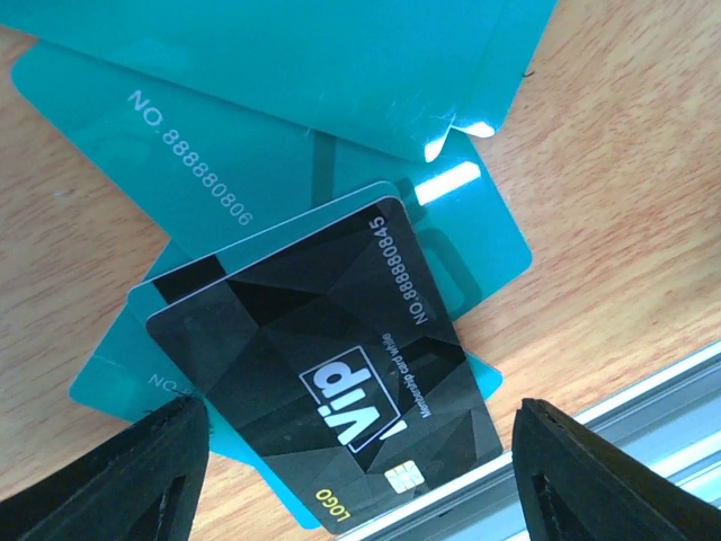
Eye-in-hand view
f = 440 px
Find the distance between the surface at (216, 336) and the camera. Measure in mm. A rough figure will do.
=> 87
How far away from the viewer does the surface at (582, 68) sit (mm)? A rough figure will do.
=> 82
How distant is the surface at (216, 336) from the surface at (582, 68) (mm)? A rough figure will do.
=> 87
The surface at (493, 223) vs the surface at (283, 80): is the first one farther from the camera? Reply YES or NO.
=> YES
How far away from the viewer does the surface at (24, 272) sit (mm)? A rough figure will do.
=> 76
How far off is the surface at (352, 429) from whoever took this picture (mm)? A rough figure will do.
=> 106
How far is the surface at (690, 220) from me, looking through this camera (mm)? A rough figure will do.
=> 104
